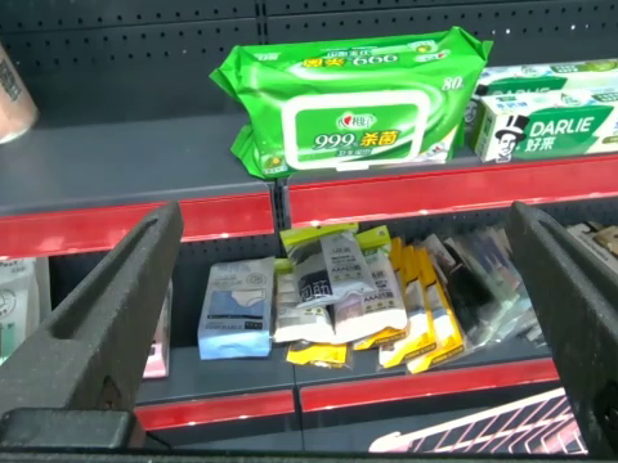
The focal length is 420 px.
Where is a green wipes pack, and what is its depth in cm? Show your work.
Pixel: (348, 109)
Endpoints: (248, 112), (472, 93)
Apparent size = sqrt((472 - 248)^2 + (112 - 93)^2) = 225 px
Physical size ≈ 18.1 cm
Depth = focal length * physical size / apparent size = 420 * 18.1 / 225 = 33.8 cm
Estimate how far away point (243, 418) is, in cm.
70.2
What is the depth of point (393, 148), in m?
0.362
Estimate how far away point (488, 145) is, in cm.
39.1
